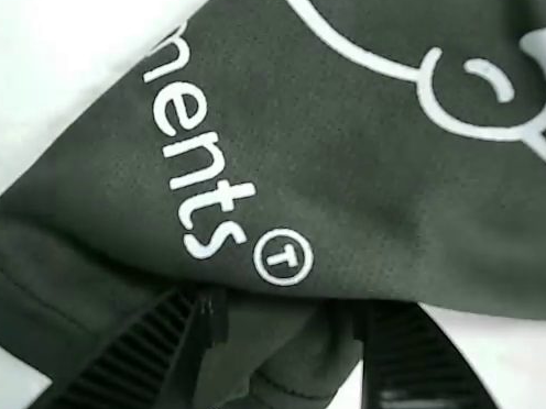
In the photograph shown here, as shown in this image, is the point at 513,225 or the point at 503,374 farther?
the point at 503,374

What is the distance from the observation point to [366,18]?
0.349 feet

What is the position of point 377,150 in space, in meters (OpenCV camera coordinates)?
(0.022, -0.012, 0.109)

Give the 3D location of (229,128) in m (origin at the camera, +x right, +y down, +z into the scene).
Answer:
(-0.010, -0.017, 0.110)

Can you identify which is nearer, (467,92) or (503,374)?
(467,92)

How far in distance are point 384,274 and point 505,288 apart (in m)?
0.029

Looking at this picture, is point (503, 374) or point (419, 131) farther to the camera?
point (503, 374)

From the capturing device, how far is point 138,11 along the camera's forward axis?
0.125 meters

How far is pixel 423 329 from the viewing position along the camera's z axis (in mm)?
105

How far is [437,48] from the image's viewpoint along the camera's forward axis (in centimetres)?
10.7

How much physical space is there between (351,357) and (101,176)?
7.6cm

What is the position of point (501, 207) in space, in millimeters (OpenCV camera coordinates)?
(48, 1, 109)

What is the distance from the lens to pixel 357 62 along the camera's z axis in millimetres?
108

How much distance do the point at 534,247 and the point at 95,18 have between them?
4.60 inches

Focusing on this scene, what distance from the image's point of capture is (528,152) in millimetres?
107

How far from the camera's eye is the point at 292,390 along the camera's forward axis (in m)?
0.132

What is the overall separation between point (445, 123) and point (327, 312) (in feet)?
0.173

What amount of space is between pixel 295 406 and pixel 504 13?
10.4 cm

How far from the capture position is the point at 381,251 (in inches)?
4.31

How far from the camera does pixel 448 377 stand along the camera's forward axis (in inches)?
3.56
